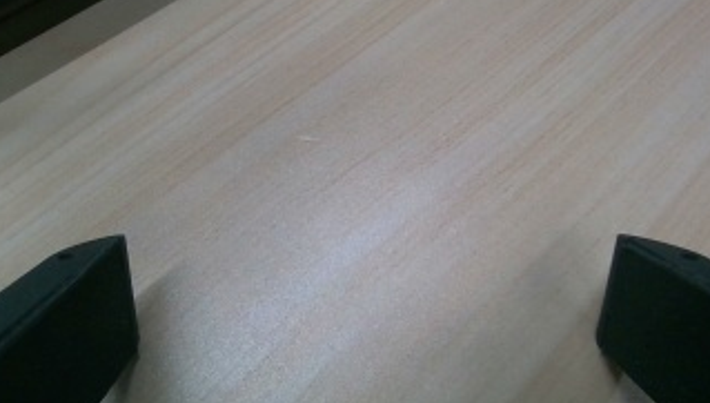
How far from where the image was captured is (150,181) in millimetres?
137

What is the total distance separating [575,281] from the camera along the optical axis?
128mm

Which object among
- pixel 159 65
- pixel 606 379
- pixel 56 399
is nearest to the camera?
pixel 56 399

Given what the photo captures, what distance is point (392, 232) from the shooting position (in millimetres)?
132

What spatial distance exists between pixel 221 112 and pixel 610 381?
127mm

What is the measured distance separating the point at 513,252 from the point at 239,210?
0.246ft

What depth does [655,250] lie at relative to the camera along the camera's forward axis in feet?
0.267

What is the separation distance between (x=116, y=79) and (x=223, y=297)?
0.289 ft

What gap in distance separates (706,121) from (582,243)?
6.5 cm

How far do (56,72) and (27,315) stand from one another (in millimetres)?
125

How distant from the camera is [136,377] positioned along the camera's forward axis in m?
0.108

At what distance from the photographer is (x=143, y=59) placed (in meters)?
0.161

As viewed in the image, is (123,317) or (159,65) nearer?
(123,317)

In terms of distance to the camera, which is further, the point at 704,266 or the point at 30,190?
the point at 30,190

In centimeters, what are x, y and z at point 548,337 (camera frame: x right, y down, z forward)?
(4.7, 3.3, 12.0)

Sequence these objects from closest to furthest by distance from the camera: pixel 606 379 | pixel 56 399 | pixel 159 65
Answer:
pixel 56 399
pixel 606 379
pixel 159 65

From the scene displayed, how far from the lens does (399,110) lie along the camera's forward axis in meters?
0.154

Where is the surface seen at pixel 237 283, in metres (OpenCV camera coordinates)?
(-0.030, 0.021, 0.121)

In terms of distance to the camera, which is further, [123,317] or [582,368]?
[582,368]

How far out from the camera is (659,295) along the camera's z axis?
7.9 centimetres

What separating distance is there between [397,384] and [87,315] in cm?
6.9

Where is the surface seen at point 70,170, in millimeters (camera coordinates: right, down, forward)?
(-85, -9, 137)

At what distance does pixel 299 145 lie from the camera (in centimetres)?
14.4
